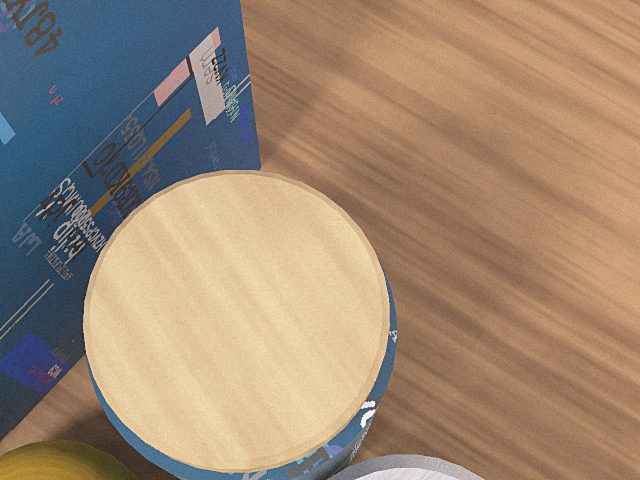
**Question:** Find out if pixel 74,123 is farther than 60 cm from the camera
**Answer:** Nope

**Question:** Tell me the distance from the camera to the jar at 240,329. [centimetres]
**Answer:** 25 cm

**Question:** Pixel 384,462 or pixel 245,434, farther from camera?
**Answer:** Pixel 384,462

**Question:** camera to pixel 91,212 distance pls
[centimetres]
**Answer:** 31 cm

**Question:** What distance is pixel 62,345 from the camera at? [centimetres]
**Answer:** 37 cm

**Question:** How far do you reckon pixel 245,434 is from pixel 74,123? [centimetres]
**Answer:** 9 cm

